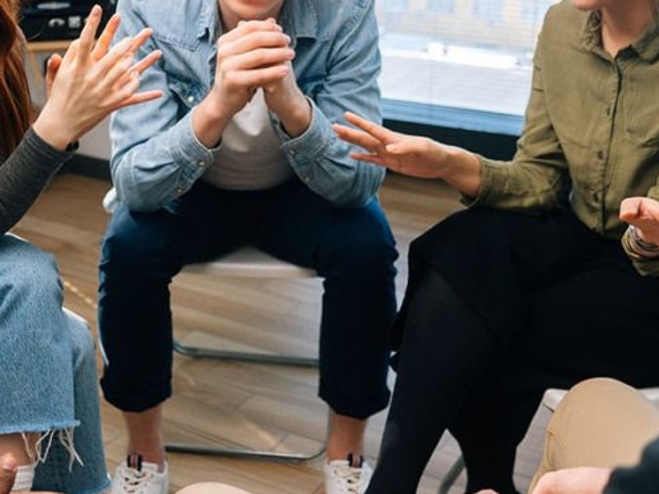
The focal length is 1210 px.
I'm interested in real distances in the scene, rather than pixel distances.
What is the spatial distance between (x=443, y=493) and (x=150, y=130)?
0.86m

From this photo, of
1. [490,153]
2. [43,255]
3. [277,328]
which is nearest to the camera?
[43,255]

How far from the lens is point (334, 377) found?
7.48ft

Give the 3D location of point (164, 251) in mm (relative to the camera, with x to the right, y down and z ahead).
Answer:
(-300, 9, 2187)

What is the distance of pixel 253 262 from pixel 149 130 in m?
0.31

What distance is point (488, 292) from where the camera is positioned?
2.02m

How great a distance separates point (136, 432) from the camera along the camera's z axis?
228 centimetres

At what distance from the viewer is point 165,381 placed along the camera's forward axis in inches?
89.3

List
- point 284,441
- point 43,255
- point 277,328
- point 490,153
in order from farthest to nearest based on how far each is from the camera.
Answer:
point 490,153 > point 277,328 > point 284,441 > point 43,255

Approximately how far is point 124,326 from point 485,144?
88.3 inches

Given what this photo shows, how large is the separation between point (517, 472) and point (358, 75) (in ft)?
2.87

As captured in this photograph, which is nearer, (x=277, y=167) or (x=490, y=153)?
(x=277, y=167)

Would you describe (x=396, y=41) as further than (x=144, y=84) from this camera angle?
Yes

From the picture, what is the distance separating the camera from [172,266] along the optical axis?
2.21 metres

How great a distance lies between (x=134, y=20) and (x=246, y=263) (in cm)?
52

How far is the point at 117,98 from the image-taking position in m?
1.87

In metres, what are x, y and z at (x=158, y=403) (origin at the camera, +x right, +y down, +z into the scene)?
(-0.32, 0.29, 2.26)

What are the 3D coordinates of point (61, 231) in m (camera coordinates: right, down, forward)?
(-0.84, -0.05, 3.75)

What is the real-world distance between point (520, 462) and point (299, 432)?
467 mm

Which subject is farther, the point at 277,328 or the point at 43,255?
the point at 277,328

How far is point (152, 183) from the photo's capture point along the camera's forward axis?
214 cm

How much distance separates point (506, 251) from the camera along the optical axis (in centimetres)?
207

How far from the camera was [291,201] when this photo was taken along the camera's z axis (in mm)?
2313
